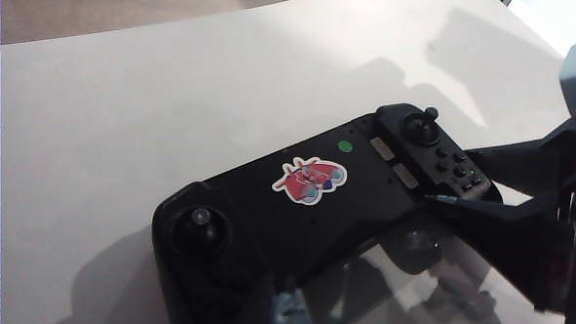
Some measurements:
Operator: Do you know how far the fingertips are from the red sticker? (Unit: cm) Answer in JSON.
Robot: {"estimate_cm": 19.8}
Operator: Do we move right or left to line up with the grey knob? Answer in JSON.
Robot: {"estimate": "left"}
